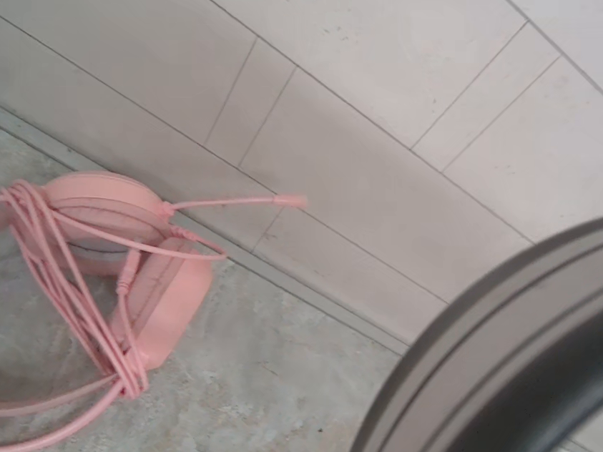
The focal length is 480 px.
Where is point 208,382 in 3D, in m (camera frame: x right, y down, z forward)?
(-0.084, 0.135, 0.428)

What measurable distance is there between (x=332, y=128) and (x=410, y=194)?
3.99 inches

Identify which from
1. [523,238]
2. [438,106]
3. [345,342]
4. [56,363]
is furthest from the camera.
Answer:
[345,342]

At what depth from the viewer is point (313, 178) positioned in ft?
1.605

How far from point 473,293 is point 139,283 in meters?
0.305

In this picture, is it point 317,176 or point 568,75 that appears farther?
point 317,176

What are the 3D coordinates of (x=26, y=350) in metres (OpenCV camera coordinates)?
(-0.209, 0.090, 0.371)

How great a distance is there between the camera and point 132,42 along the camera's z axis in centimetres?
43.9

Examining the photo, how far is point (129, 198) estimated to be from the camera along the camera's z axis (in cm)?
37.4

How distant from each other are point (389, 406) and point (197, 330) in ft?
1.302

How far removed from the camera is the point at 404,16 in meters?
0.379

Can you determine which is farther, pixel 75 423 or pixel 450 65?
pixel 450 65

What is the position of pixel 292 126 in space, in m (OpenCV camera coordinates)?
(-0.008, -0.082, 0.457)

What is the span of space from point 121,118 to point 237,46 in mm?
143

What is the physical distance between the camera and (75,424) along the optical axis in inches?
13.52

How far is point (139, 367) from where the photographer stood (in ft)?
1.124

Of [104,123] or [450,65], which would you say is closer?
[450,65]

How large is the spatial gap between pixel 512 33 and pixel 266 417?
1.190 ft

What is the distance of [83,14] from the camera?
0.432 metres

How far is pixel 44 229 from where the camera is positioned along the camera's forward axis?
1.152 feet

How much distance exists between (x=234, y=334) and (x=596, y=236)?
426 millimetres

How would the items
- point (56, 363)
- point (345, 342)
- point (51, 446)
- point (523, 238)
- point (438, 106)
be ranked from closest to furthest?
point (51, 446) → point (56, 363) → point (438, 106) → point (523, 238) → point (345, 342)

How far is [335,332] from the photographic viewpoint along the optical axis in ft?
1.767
